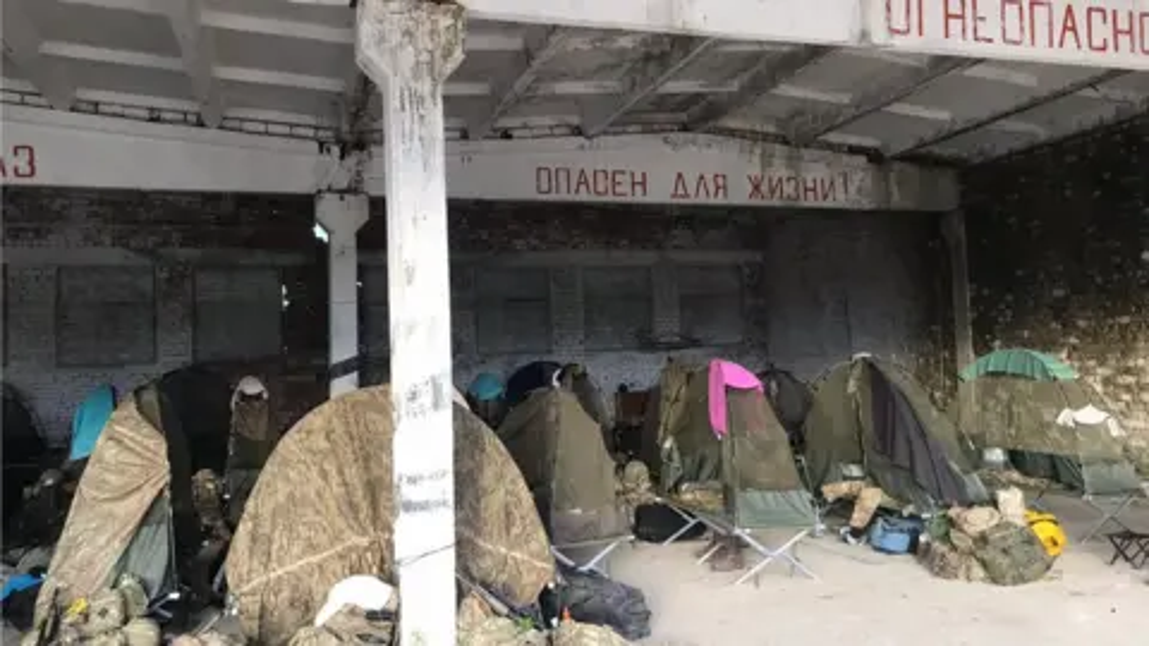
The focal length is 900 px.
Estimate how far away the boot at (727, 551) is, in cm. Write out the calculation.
Opposite edges: (709, 559), (744, 559)
Real size ~ 22.9 cm
Size in pixels = 744 - 709 = 35 px
Depth = focal length * real size / size in pixels = 900 * 22.9 / 35 = 588.9 cm
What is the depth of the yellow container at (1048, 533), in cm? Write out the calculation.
Opposite edges: (1030, 508), (1060, 555)
Real size ~ 34.2 cm
Size in pixels = sqrt((1060 - 1030)**2 + (555 - 508)**2) = 56 px
Depth = focal length * real size / size in pixels = 900 * 34.2 / 56 = 549.6 cm
